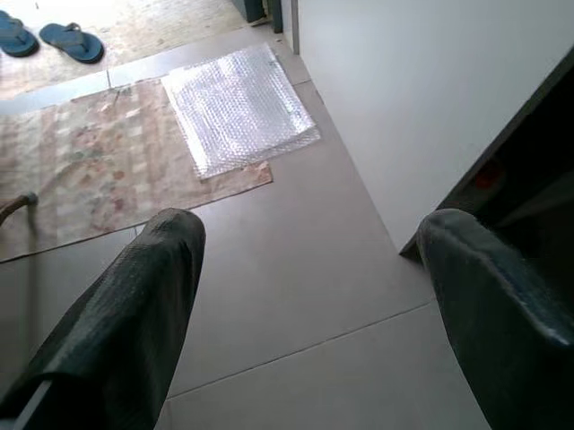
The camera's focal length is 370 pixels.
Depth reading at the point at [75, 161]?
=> approx. 856mm
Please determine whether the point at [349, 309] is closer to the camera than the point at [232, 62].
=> yes
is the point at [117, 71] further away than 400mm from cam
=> yes
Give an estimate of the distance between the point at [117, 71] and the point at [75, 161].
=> approx. 282mm
